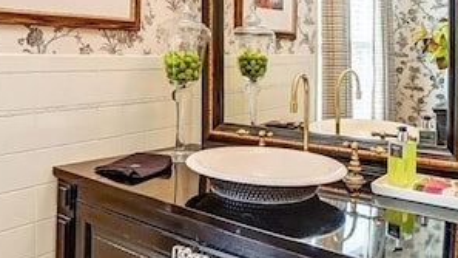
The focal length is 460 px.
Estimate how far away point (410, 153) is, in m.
1.237
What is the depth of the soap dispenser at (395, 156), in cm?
124.8
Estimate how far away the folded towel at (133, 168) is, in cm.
143.7
